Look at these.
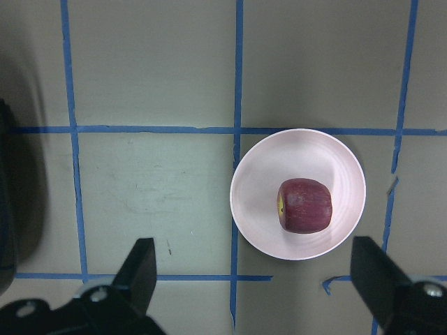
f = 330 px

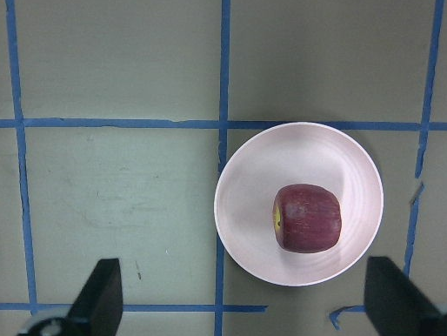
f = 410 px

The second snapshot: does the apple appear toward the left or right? right
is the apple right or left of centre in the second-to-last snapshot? right
